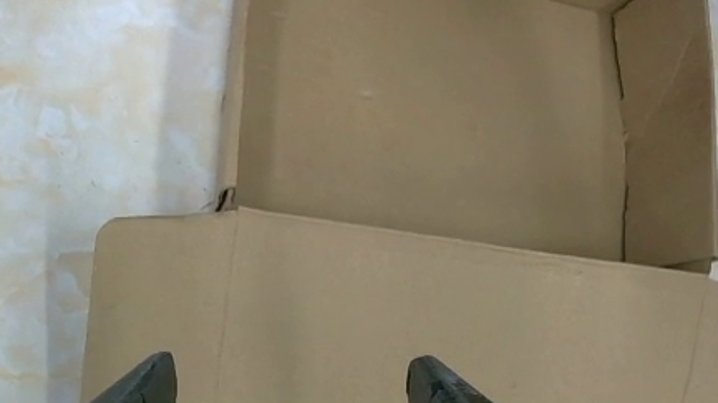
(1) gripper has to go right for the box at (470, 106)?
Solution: Yes.
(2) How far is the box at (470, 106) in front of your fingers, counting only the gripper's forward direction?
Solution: 255 millimetres.
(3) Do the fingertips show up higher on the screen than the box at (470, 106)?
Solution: No.
